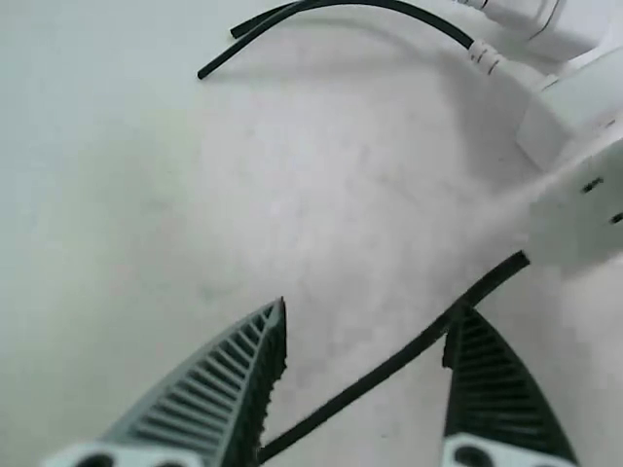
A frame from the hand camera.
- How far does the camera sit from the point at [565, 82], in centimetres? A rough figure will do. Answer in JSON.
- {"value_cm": 14}
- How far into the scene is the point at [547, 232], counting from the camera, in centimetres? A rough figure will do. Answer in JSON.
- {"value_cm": 15}
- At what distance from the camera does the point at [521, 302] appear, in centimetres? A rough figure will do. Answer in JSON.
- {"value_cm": 15}
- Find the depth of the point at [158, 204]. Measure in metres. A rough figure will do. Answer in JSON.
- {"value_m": 0.18}
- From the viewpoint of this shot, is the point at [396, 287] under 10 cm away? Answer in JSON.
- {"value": false}
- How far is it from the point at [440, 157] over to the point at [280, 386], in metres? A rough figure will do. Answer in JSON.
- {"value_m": 0.10}
